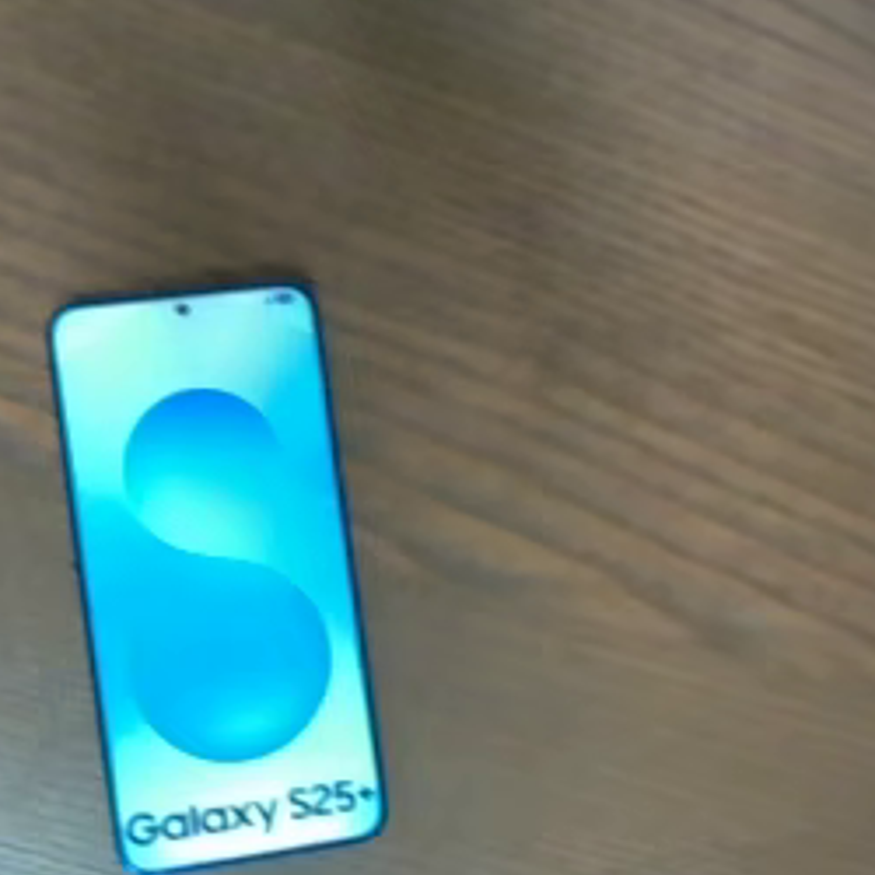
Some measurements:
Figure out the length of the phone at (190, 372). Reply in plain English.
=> 15.5 cm.
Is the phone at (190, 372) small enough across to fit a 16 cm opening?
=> yes
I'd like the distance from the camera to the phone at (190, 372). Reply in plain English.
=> The depth is 31.3 cm.
